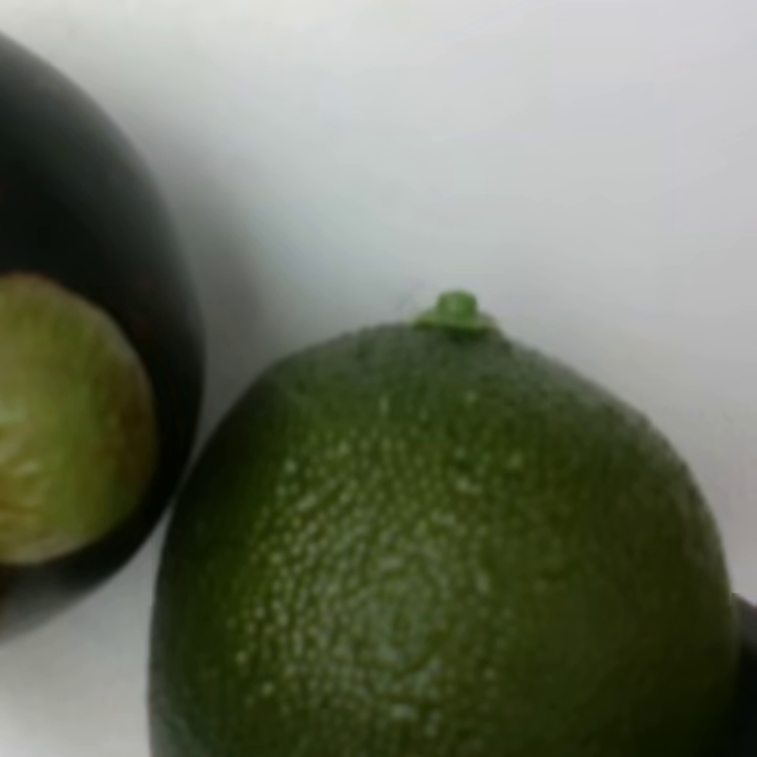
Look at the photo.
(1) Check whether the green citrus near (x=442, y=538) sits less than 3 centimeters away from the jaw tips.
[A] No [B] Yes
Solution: A
